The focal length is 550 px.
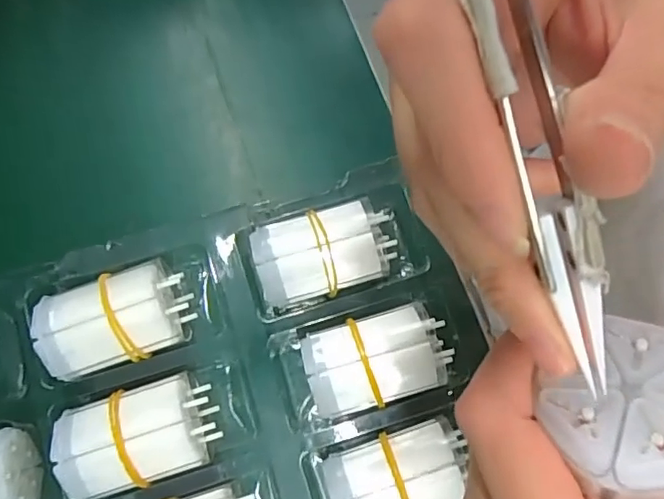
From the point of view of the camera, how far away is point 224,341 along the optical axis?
27.6 cm

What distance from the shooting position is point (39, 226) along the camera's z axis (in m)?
0.287

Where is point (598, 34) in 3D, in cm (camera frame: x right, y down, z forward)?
(5.7, -4.6, 11.8)

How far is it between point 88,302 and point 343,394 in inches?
4.66

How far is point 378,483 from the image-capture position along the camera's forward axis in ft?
0.751

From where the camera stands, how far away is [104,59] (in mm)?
310

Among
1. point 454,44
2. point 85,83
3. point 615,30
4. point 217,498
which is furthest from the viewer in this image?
point 85,83

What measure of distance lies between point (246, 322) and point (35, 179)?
138 millimetres

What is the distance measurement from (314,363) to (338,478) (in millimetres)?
49

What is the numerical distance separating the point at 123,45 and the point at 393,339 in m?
0.222

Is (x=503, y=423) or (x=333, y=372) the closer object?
(x=503, y=423)

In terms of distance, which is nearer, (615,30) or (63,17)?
(615,30)

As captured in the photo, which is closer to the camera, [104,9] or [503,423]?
[503,423]

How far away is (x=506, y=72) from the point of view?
0.307 ft

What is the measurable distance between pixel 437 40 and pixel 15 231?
26.6cm

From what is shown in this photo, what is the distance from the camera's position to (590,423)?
0.116 meters

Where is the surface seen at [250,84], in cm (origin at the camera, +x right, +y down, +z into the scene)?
(-4.6, -9.3, 31.3)

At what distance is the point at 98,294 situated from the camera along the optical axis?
0.799 feet

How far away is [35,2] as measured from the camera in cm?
31.4

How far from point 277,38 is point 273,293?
15.8cm

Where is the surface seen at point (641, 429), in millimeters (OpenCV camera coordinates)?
(63, 37, 113)

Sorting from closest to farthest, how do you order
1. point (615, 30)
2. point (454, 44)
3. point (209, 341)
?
point (454, 44) < point (615, 30) < point (209, 341)

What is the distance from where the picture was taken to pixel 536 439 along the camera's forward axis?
0.120 metres
